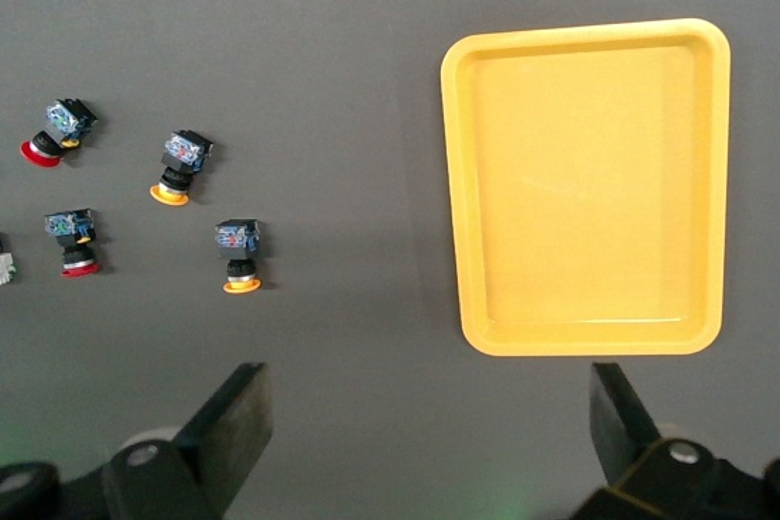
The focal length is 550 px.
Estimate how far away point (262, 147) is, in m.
0.602
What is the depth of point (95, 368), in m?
0.702
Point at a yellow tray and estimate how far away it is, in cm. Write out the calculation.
Position in the image: (587, 190)
Edge pixels: (450, 195), (727, 185)
Size in pixels = √((727 − 450)² + (195 − 185)²) = 277 px
Actual size ≈ 26.6 cm
Distance from the camera = focal length × actual size / size in pixels = 550 × 26.6 / 277 = 52.8 cm
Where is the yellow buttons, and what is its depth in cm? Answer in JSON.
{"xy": [181, 167], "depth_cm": 58.9}
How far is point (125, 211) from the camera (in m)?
0.643
